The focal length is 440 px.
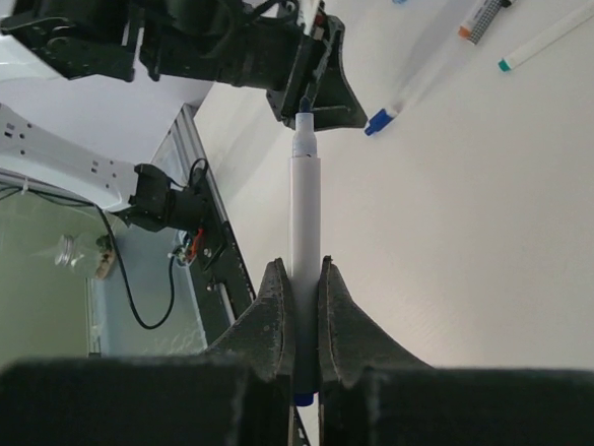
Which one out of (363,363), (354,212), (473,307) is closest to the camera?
(363,363)

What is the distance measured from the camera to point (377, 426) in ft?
0.110

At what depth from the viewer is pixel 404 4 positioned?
0.494 m

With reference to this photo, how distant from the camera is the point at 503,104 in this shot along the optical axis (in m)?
0.374

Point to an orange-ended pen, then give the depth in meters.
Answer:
(485,12), 0.400 meters

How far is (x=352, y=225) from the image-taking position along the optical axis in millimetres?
479

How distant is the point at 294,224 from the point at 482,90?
34.4 centimetres

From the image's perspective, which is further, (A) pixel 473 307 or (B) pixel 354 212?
(B) pixel 354 212

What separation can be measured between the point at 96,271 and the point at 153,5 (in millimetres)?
867

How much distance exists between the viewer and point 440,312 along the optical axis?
1.232ft

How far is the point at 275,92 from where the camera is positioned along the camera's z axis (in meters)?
0.394

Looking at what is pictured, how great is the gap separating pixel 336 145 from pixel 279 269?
417 millimetres

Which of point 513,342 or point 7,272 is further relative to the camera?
point 7,272

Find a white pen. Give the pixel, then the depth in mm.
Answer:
[305,211], 118 mm

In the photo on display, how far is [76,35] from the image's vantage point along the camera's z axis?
306 millimetres

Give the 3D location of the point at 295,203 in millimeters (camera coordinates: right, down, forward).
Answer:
(0, -5, 118)

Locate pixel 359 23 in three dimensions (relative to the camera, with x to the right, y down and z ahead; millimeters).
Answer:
(80, -252, 549)

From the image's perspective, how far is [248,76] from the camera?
1.186ft

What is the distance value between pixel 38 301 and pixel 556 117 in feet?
5.843
